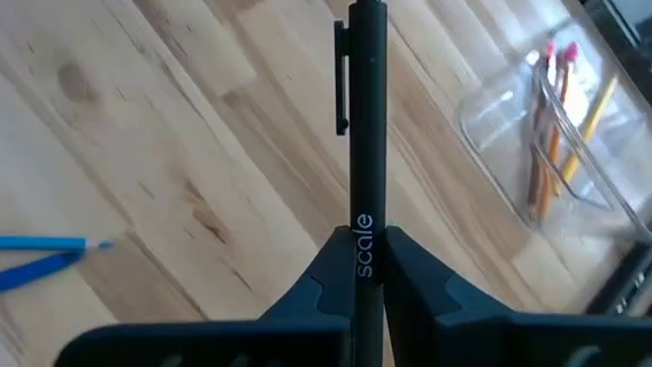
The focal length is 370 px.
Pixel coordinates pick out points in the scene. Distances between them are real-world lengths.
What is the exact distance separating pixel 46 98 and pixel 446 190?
308 mm

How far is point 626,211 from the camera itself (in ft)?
1.266

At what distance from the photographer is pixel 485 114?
0.353m

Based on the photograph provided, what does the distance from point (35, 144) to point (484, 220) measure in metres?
0.348

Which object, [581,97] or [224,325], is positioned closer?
[224,325]

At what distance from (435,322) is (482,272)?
299 millimetres

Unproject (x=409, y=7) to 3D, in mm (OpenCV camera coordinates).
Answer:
(79, -166, 347)

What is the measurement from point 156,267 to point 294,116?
0.147 meters

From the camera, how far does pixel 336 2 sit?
32.4cm

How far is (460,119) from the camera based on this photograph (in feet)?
1.127

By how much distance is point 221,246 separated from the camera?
0.871 feet

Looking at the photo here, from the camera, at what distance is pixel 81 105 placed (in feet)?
0.832

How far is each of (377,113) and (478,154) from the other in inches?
10.97

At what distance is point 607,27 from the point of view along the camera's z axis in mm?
411

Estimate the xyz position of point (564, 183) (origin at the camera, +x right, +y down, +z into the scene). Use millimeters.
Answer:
(241, 0, 368)

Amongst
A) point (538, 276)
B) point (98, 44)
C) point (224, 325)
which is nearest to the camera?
point (224, 325)

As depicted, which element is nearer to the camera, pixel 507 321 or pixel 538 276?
pixel 507 321

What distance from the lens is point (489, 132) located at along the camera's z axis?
35.1cm

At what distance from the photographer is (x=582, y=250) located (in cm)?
36.1

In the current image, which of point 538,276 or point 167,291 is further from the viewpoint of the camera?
point 538,276

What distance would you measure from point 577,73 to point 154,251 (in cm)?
44.7

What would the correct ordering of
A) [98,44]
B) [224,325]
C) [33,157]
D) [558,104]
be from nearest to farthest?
1. [224,325]
2. [33,157]
3. [98,44]
4. [558,104]

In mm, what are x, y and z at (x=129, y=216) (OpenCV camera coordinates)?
(-131, 22, 252)
